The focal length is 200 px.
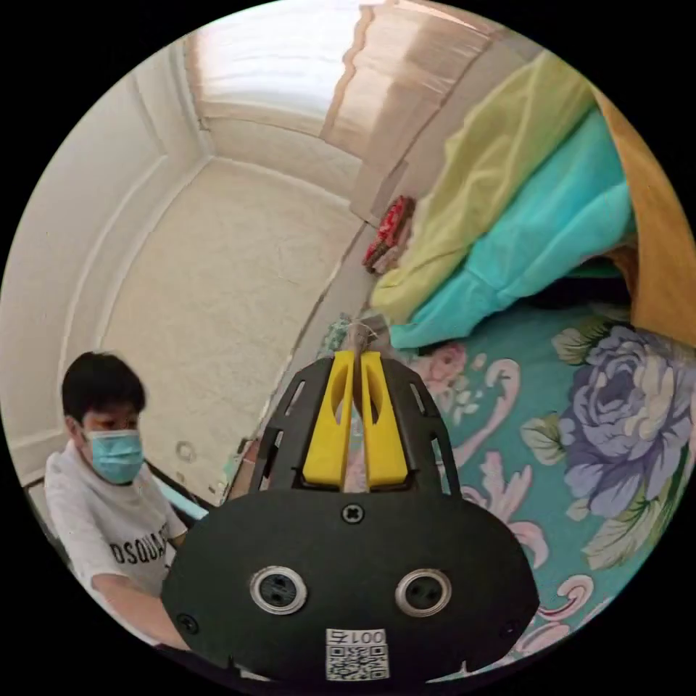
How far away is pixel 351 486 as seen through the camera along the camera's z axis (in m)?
0.383
